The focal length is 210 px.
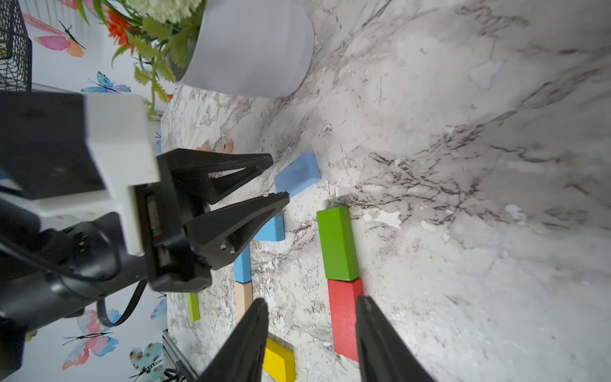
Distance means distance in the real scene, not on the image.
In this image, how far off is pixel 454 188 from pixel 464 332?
3.41 inches

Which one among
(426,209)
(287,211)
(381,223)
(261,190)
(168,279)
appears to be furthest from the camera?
(261,190)

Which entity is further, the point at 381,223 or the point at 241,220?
the point at 381,223

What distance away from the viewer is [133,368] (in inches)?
26.86

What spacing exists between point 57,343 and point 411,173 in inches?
37.97

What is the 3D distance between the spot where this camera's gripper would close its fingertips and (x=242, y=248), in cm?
9.1

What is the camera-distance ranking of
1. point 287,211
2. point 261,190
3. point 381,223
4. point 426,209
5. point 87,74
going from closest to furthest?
point 426,209 < point 381,223 < point 287,211 < point 261,190 < point 87,74

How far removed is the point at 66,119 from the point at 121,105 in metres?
0.016

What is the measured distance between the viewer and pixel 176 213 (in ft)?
0.438

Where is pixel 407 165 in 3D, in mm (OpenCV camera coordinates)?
(77, -17, 164)

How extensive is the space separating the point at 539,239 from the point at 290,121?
230 millimetres

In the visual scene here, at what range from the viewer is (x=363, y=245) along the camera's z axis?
0.191 meters

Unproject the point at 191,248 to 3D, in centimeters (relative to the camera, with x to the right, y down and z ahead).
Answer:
(-7.1, 3.4, 13.2)

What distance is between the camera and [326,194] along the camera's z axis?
22.0 centimetres

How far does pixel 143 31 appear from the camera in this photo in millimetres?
136

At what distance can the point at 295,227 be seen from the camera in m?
0.255

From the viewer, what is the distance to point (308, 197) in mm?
240

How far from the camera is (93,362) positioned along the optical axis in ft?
2.054

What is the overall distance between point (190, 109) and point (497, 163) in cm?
60.2

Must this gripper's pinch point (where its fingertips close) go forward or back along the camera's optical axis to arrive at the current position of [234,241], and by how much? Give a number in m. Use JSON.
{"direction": "forward", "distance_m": 0.069}

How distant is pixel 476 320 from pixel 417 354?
0.051 metres

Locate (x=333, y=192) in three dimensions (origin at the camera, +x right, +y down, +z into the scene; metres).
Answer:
(0.026, 0.003, 0.214)

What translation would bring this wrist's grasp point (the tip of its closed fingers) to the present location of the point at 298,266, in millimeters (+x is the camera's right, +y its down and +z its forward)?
(-11, 34, 157)

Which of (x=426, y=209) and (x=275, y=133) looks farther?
(x=275, y=133)

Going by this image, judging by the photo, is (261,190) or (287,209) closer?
(287,209)

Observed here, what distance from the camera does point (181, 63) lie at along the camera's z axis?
170 mm

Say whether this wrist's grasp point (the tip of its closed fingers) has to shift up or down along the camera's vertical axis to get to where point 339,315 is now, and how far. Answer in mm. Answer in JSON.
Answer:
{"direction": "down", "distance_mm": 54}
